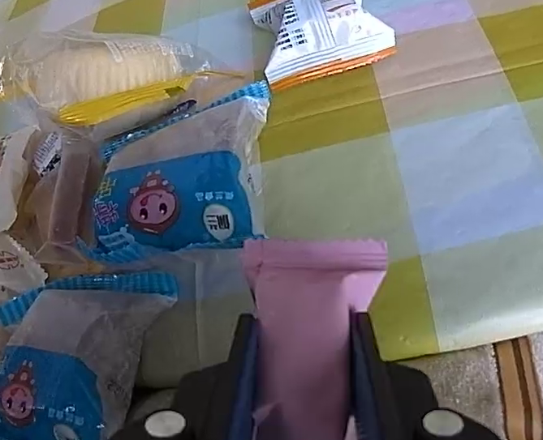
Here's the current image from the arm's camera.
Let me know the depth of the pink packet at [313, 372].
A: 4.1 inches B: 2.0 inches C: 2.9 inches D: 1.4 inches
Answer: A
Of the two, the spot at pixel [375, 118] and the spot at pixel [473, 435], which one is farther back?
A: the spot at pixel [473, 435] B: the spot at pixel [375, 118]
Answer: B
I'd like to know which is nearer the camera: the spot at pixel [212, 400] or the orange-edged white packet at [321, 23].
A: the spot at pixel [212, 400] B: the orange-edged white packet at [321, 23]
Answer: A
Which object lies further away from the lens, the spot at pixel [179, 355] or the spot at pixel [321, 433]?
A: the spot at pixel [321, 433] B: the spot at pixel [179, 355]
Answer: B
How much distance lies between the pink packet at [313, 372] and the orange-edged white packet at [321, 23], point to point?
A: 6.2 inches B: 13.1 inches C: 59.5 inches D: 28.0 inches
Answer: A
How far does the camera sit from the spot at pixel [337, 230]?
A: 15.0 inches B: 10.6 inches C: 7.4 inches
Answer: C
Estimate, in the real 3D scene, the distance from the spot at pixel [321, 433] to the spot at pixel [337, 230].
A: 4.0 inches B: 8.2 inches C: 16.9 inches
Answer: A
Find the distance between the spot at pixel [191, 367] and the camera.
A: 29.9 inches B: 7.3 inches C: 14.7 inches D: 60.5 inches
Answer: B
